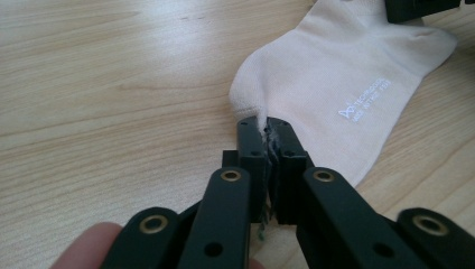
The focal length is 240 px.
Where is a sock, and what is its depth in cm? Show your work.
Pixel: (332, 79)
Endpoints: (283, 34), (399, 115)
Apparent size = √((399 − 283)² + (115 − 34)²) = 141 px
Actual size ≈ 8.3 cm
Depth = focal length × actual size ÷ apparent size = 240 × 8.3 ÷ 141 = 14.1 cm
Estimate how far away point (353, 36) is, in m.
0.162
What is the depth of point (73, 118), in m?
0.113
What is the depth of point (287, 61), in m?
0.136
